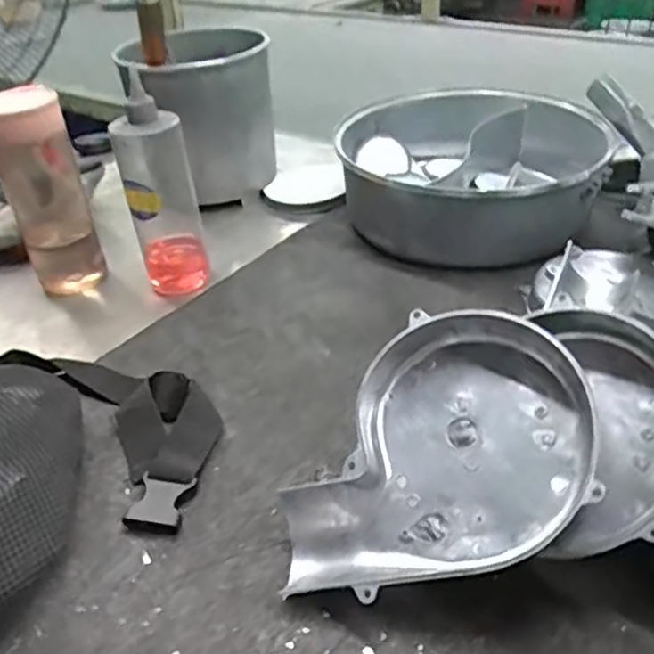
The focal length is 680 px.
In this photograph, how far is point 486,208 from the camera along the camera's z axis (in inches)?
25.45

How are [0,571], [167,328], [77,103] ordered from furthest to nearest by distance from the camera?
[77,103]
[167,328]
[0,571]

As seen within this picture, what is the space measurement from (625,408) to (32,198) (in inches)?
26.28

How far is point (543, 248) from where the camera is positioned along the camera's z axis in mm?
669

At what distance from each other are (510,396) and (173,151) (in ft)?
1.260

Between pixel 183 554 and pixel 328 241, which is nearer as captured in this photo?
pixel 183 554

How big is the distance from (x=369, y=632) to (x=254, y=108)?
606mm

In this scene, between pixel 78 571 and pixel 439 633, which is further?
pixel 78 571

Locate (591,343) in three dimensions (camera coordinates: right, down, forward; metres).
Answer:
(0.170, 0.011, 0.435)

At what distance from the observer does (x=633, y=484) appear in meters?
0.394

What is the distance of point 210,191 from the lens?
817 millimetres

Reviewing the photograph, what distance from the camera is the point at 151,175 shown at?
0.630 meters

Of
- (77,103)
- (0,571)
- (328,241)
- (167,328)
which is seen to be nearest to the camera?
(0,571)

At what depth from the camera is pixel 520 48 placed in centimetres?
173.7

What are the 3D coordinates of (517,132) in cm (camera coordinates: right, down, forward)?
(23.3, -23.9, 83.2)

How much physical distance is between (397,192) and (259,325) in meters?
0.181

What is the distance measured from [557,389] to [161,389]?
0.969 ft

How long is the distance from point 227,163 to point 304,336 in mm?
298

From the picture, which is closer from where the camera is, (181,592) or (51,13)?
(181,592)

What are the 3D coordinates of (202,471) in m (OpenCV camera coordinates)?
(-0.087, 0.102, 0.476)

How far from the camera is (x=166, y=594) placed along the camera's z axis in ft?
1.332

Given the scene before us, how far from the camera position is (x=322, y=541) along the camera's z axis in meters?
0.414

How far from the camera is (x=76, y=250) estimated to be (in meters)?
0.693
